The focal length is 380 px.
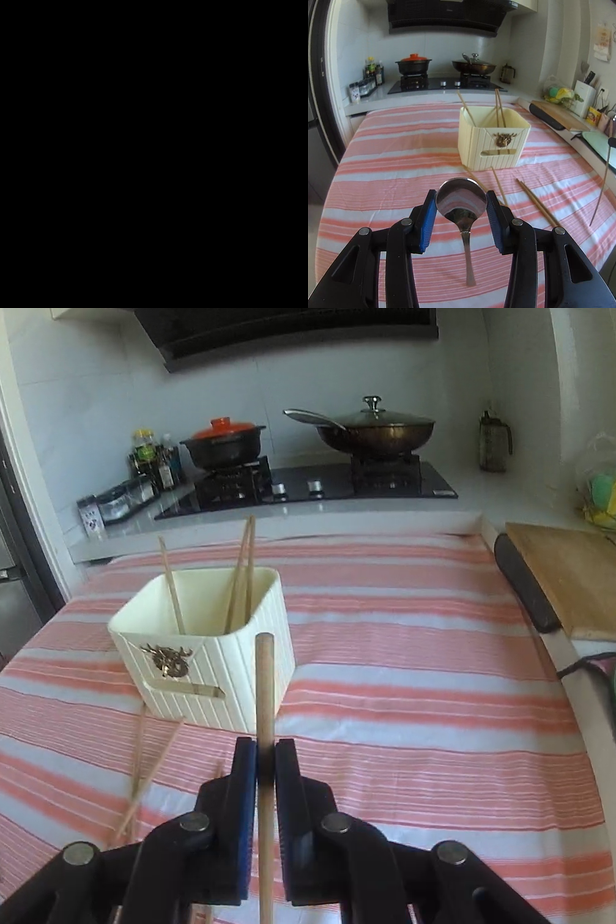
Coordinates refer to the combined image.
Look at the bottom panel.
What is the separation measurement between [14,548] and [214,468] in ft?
2.053

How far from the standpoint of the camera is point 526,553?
48.8 centimetres

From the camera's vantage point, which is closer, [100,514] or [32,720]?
[32,720]

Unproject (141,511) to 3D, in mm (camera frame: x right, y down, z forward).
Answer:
(-487, -320, 1011)

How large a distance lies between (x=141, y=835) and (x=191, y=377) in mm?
1356

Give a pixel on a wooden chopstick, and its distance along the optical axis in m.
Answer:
[265, 677], 0.127 m

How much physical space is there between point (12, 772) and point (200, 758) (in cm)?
25.8

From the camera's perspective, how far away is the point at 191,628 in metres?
0.453

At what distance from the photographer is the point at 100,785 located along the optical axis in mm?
314

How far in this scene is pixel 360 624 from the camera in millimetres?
495

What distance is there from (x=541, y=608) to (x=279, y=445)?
3.476 feet

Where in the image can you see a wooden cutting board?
(593, 586)

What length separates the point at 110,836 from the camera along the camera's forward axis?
26.5 centimetres

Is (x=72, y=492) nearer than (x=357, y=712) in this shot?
No

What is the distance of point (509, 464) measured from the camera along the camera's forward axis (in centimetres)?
96.5

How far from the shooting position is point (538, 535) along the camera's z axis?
0.531 metres

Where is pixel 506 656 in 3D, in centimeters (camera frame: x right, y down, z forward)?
(24.7, 4.5, 41.6)

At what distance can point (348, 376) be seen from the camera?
41.16 inches

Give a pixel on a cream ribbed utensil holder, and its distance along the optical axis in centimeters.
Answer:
(207, 659), 31.6 centimeters

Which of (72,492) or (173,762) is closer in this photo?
(173,762)
